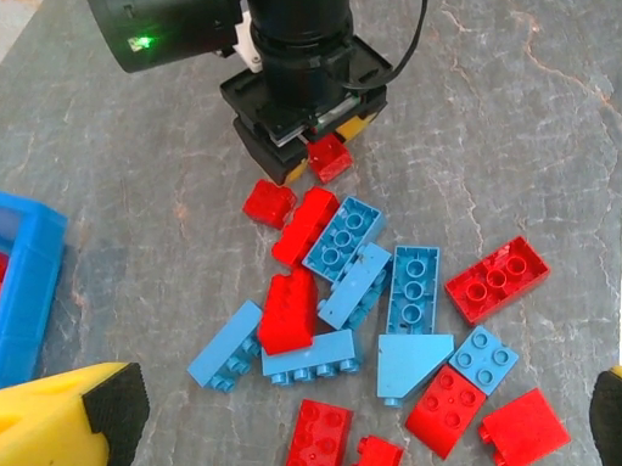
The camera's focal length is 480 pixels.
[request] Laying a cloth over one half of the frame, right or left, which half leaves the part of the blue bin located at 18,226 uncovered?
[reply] right
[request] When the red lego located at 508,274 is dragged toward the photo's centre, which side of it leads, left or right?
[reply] left
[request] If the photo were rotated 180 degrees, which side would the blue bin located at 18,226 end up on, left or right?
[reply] right
